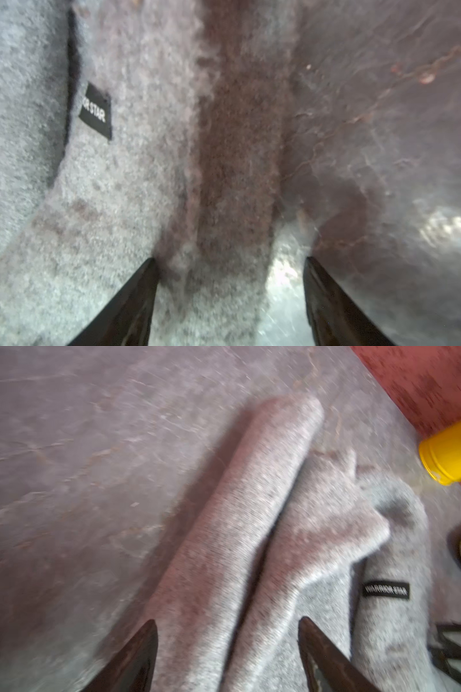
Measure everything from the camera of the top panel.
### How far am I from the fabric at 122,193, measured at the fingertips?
5.6cm

